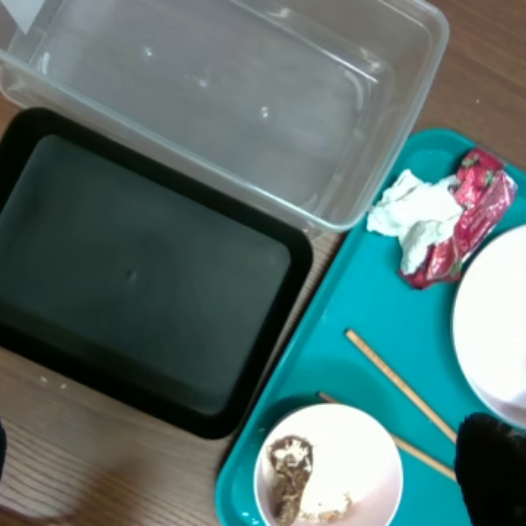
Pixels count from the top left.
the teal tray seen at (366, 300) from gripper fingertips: 36 centimeters
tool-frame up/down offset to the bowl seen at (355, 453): 25 centimeters down
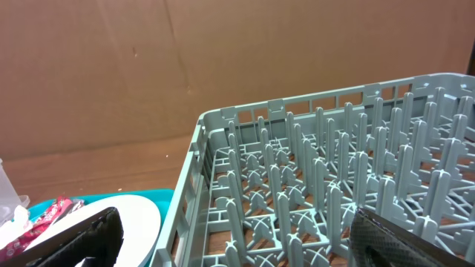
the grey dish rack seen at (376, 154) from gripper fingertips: 32 centimeters
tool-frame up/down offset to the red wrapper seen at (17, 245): 21 centimeters down
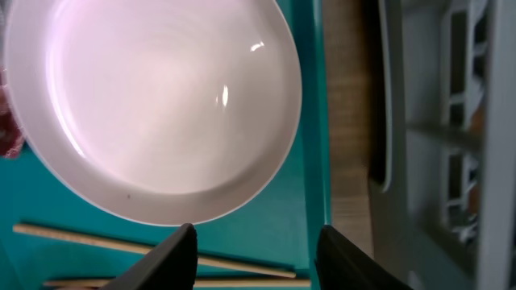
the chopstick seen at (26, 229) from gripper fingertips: 24 centimeters
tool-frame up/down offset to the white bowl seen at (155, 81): 4 centimeters up
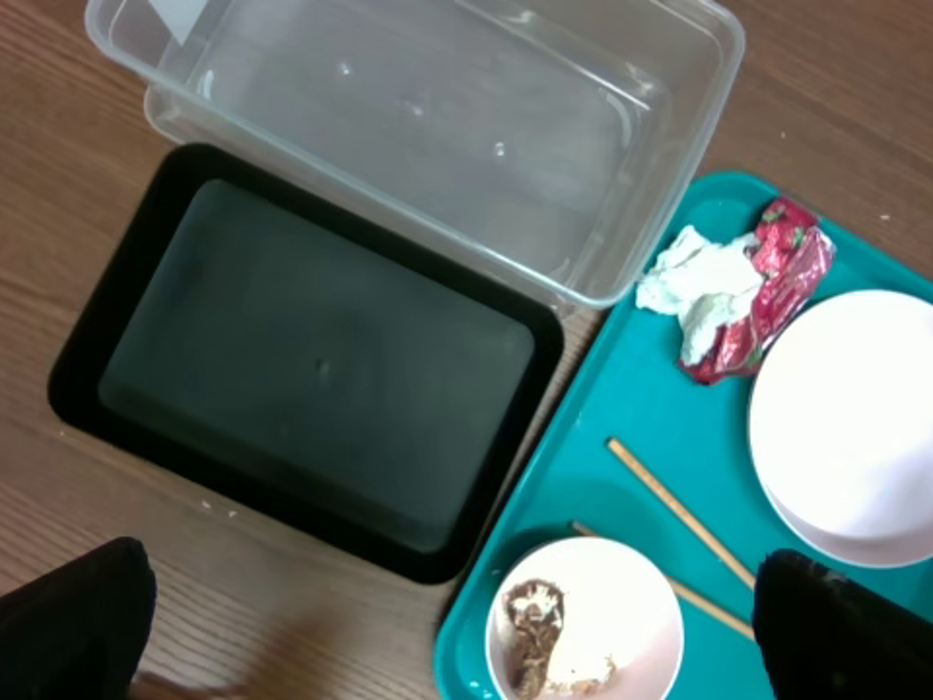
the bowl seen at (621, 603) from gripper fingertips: 35 centimeters
